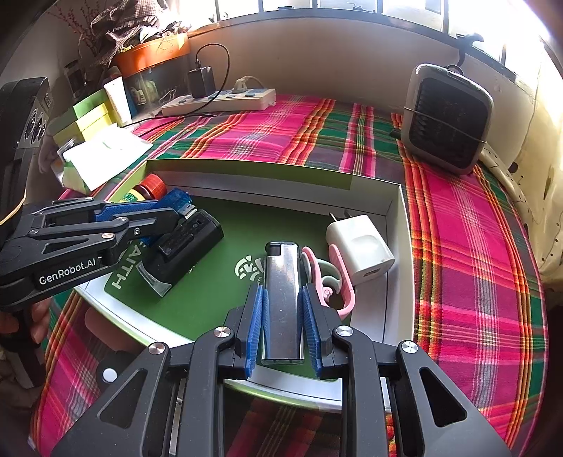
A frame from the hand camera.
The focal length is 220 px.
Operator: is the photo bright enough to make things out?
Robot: yes, it's well lit, with daylight coming in from the windows at the back.
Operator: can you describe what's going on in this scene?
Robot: an open white box with a green inside sits on a colorful plaid cloth, holding a handful of small items. black gripper parts reach in from the left and bottom edges. behind it there's a dark boxy device with a pale frame on the right, some clutter on the left, and windows along the back.
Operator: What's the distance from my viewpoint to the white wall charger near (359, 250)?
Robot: Roughly 0.126 m.
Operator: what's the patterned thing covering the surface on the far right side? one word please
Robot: tablecloth
